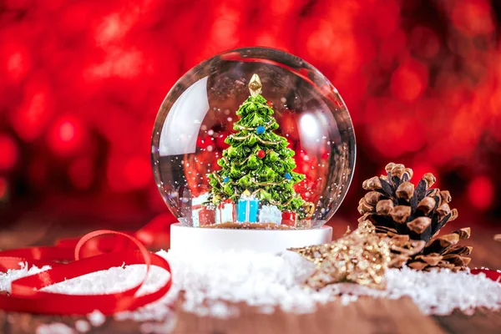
What depth does the camera see the white gift box near (197, 208) at, in metres? A rough figure will do. Just the number.
Answer: 0.47
Quick one: depth of the pine cone, in metres? A rough figure will do. Just the number.
Answer: 0.43
Depth to the miniature christmas tree, please. Measure in metres. A rough figure will do. Just the number.
Answer: 0.47
Give the depth of the surface at (209, 185) relative to the camera. Measure in metres. A rough figure will do. Just the number.
Answer: 0.47
how far away is the surface at (254, 217) from the camera in this shot
Measure in metres. A rough figure will do. Just the number.
Answer: 0.46
